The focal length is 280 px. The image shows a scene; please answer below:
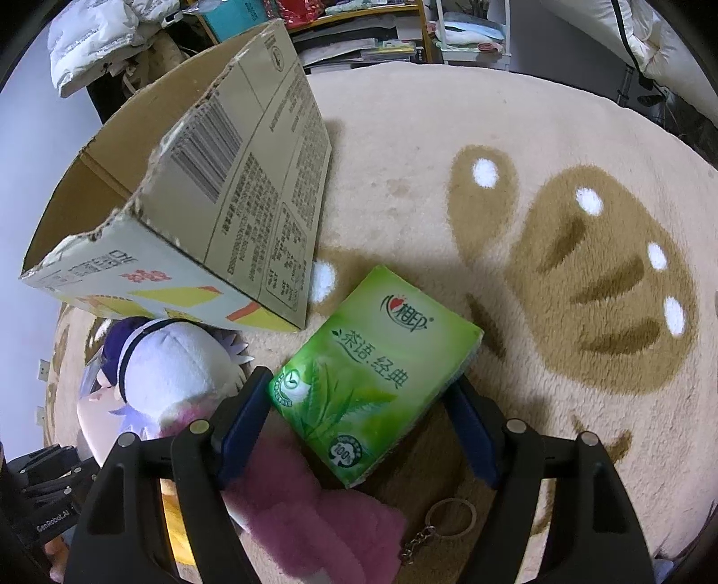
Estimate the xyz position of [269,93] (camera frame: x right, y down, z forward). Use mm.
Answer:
(-38, -88, 90)

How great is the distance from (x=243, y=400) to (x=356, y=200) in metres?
0.132

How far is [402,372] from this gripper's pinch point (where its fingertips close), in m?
0.045

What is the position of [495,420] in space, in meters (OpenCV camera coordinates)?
(0.043, 0.038, 0.074)

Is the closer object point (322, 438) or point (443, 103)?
point (322, 438)

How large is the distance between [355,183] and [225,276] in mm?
123

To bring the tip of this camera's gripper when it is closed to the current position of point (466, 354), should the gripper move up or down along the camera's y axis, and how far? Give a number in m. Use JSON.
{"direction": "up", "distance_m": 0.018}

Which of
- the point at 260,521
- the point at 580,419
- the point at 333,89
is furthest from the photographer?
the point at 333,89

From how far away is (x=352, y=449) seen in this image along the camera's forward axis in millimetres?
83

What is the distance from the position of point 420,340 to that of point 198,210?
0.262ft

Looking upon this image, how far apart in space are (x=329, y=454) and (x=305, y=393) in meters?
0.024

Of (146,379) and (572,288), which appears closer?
(146,379)

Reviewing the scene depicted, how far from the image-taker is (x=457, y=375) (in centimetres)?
9.3

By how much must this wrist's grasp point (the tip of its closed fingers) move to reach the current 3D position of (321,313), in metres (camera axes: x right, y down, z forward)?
(-0.020, -0.028, 0.016)

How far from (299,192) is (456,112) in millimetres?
160

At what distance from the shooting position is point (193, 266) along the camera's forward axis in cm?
6.8

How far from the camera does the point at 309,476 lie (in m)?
0.094

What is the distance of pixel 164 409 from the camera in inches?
3.64

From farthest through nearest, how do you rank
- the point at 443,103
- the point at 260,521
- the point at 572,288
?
the point at 443,103 → the point at 572,288 → the point at 260,521

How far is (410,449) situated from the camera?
113 millimetres

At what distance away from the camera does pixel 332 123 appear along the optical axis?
21.0 centimetres

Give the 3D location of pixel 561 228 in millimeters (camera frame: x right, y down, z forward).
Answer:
(121, -41, 128)

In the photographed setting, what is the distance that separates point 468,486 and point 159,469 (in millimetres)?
125

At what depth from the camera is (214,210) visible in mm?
71

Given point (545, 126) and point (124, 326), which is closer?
point (124, 326)

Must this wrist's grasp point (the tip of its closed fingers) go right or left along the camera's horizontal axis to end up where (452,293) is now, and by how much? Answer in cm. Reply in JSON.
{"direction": "right", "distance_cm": 4.6}

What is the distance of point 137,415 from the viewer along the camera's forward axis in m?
0.089
